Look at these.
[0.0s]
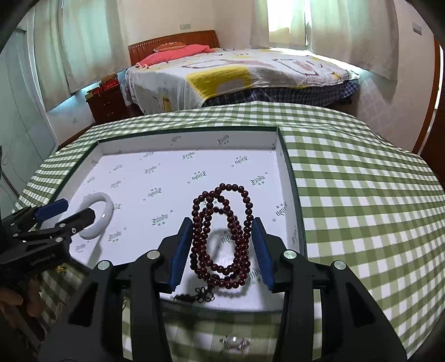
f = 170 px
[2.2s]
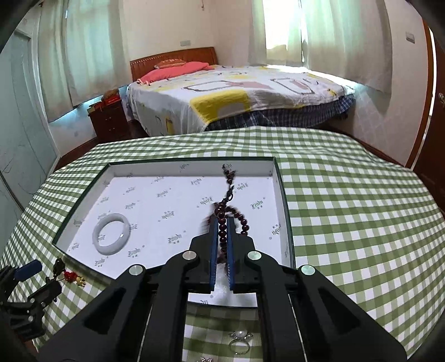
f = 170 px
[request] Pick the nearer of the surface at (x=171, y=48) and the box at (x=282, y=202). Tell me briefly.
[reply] The box at (x=282, y=202) sits closer.
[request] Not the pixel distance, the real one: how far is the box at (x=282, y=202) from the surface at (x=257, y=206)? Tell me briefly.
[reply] Around 42 mm, point to point.
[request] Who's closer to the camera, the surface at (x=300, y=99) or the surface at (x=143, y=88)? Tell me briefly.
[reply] Should be the surface at (x=300, y=99).
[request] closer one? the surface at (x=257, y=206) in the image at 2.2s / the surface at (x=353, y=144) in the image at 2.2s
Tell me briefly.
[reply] The surface at (x=257, y=206) in the image at 2.2s is nearer.
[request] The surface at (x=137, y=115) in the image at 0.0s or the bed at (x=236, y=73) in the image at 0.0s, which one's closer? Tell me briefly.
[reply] The bed at (x=236, y=73) in the image at 0.0s is closer to the camera.
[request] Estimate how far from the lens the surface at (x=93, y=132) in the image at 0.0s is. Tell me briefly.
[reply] 459 mm, roughly.
